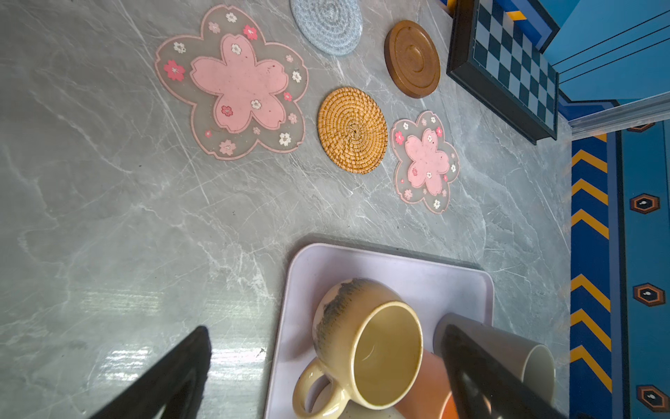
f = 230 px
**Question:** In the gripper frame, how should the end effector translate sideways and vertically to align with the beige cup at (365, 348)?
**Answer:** 1.6 in right, then 6.1 in down

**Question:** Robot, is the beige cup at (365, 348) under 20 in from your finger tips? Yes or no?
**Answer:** Yes

